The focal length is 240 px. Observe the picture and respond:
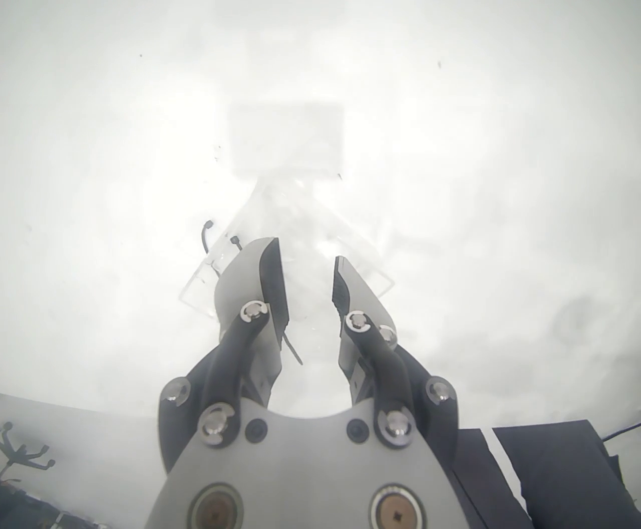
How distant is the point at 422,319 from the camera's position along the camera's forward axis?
19.5 cm

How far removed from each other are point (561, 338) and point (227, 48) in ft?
1.105

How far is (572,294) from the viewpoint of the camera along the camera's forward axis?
0.179 meters

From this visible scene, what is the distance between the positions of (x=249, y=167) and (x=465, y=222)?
147mm

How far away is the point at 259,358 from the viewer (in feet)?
0.266

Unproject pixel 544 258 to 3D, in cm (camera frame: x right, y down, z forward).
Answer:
(17.1, -0.4, 16.7)

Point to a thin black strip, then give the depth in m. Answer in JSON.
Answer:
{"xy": [292, 347], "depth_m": 0.215}

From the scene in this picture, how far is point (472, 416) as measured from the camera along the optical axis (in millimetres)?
255

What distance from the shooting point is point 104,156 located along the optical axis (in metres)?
0.149

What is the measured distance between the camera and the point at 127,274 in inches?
7.40

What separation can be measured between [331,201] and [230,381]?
12.2 cm

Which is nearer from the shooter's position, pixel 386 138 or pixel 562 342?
pixel 386 138

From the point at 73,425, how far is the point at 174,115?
2.418 m

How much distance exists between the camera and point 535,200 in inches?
5.86

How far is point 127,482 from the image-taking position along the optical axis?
180.4 cm

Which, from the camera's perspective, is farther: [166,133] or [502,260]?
[502,260]

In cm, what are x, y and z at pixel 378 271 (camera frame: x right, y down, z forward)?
(4.9, 0.5, 17.7)

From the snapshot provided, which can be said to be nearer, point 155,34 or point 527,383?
point 155,34
